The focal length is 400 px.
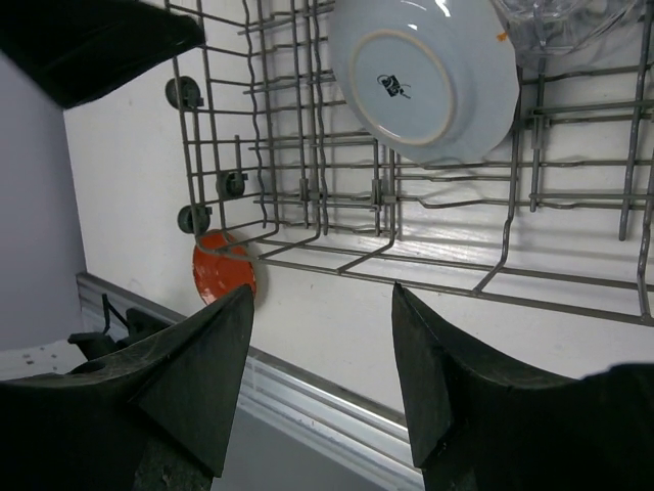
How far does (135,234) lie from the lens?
643 mm

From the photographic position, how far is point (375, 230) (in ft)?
1.226

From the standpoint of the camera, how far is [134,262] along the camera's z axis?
66.5cm

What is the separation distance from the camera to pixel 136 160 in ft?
1.953

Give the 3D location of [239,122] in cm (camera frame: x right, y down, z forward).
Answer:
(-10.8, -13.7, 45.5)

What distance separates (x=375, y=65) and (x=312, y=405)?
38.3 cm

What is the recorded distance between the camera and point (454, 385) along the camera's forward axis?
0.221 feet

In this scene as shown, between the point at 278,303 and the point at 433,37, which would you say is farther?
the point at 278,303

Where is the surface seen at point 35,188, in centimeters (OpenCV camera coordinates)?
(-54.3, -9.9, 72.1)

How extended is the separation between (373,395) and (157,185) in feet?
1.353

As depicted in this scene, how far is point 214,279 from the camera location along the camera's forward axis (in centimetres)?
51.8

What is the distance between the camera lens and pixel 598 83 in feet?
0.852

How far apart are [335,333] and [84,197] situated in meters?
0.563

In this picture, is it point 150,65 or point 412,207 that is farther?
point 412,207

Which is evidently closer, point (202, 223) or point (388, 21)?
point (388, 21)

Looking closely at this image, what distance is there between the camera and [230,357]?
4.56 inches

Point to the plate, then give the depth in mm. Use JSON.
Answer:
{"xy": [424, 73], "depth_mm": 249}

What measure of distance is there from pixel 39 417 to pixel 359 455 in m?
0.467
